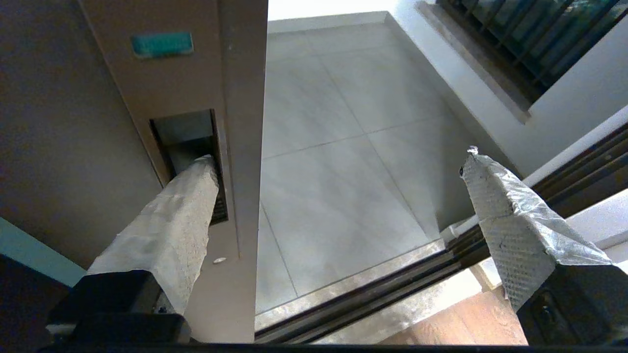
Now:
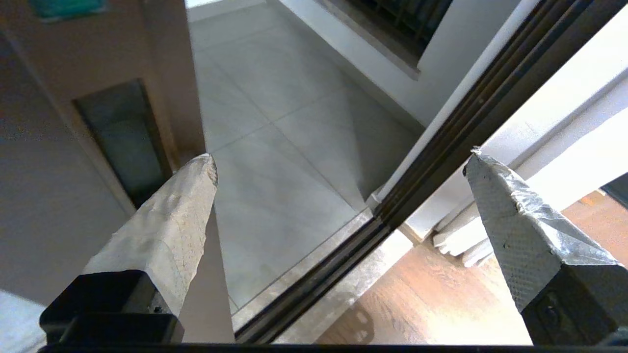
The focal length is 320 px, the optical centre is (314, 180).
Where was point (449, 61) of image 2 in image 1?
[568, 110]
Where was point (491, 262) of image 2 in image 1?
hidden
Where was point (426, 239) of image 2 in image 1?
[497, 288]
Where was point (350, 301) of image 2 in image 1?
[404, 324]
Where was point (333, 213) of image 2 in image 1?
[405, 234]
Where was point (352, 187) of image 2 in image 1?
[430, 214]
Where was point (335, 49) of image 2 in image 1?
[442, 77]
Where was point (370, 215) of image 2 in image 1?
[442, 247]
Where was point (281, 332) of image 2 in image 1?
[332, 331]
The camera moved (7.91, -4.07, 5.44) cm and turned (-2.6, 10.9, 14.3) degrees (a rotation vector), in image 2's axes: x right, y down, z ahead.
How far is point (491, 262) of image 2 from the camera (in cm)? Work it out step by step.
Same point in image 1: hidden, so can't triangulate
Depth by eye ~ 128.8 cm
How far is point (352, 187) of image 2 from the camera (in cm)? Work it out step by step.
Same point in image 1: (430, 214)
Lens distortion: small
Corrected for the turn = (430, 214) rotated by (2.6, -10.9, -14.3) degrees = (368, 177)
Shift in x = 368 - 352 = 16 px
Pixels from centre = 368 - 314 = 54 px
Depth = (focal length * move right - pixels from centre * move ahead) / shift = (320 * 7.91 - 54 * 5.44) / 16 = (2531.2 - 293.76) / 16 = 2237.44 / 16 = 139.8 cm
